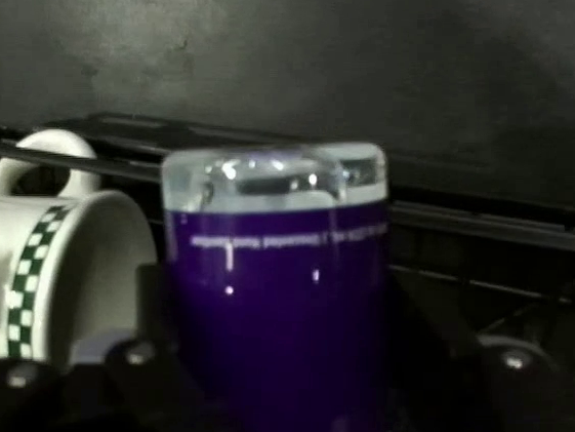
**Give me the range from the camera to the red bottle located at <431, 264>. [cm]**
This photo doesn't show any red bottle.

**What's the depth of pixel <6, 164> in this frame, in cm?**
Roughly 28.6 cm from the viewpoint.

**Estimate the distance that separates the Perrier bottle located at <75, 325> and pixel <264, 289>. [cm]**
I can't tell, because I don't see any Perrier bottle.

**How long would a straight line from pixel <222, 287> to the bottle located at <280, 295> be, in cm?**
Straight line: 1.1 cm.

